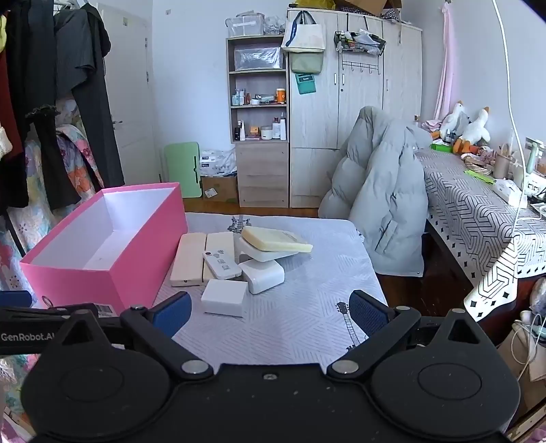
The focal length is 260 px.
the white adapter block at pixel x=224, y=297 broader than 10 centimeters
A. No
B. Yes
A.
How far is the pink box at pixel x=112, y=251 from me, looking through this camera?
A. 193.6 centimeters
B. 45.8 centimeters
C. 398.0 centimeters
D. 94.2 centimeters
B.
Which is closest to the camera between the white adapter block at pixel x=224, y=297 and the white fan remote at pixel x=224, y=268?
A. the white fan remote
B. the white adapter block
B.
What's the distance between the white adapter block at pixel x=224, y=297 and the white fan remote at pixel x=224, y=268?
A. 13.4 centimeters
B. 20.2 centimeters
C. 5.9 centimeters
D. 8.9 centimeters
C.
